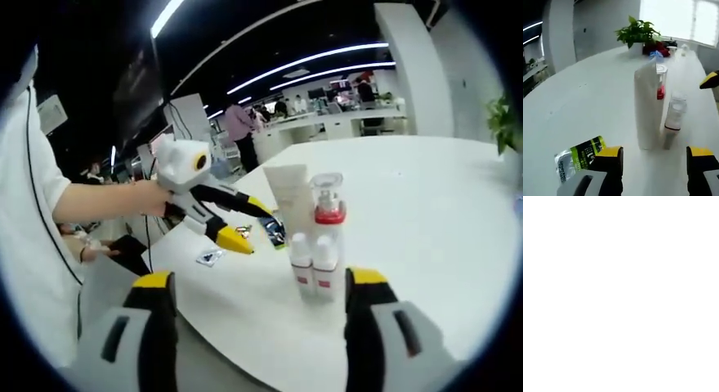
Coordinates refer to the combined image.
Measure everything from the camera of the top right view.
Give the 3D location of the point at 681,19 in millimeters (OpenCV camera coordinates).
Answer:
(1047, -1608, 1401)

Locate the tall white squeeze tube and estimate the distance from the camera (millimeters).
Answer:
[647, 108], 123 millimeters

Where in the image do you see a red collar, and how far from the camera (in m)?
(660, 94), 0.158 m

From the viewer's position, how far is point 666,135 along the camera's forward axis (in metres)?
0.17

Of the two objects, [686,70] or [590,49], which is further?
[590,49]

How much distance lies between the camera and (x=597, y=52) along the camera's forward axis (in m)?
2.74

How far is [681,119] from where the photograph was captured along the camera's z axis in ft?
0.47

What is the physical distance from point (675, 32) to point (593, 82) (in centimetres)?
204.2

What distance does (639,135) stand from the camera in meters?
0.16

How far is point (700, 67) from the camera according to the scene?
620 mm

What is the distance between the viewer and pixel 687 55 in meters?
0.95

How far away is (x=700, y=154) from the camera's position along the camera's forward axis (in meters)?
0.07

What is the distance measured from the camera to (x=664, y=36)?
1756 millimetres

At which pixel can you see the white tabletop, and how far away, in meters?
(572, 109), 0.369 meters

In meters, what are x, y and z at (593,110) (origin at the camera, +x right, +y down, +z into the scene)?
(-0.094, 0.039, 0.349)

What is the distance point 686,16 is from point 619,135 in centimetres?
234.0

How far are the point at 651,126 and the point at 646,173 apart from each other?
0.364ft

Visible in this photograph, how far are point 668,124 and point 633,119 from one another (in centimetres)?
14.8

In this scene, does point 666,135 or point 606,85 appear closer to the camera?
point 666,135
